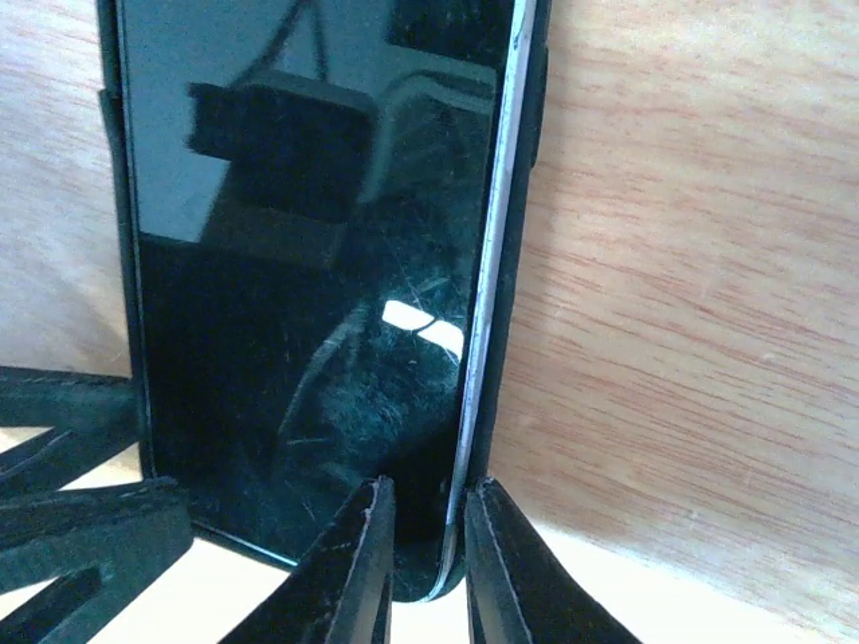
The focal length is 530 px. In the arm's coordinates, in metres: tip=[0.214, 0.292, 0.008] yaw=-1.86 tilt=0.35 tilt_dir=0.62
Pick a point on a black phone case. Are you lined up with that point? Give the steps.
Black phone case: at (487, 416)
Spot straight below the gripper: (429, 505)
Gap right in the picture ≈ 0.010 m
Gap up in the picture ≈ 0.020 m
Picture right, in the arm's axes = (cos(yaw), sin(yaw)) = (cos(-1.86), sin(-1.86)) = (-0.285, -0.958)
Picture up, in the arm's axes = (-sin(yaw), cos(yaw)) = (0.958, -0.285)
Move = gap right · picture right + gap up · picture up = 0.010 · (-0.285, -0.958) + 0.020 · (0.958, -0.285) = (0.016, -0.015) m
Goal = tip + move = (0.214, 0.292) + (0.016, -0.015) = (0.230, 0.277) m
Length of the move = √(0.016² + (-0.015)²) = 0.022 m
Lined up (within 0.02 m)? 0.022 ≥ 0.02, so no
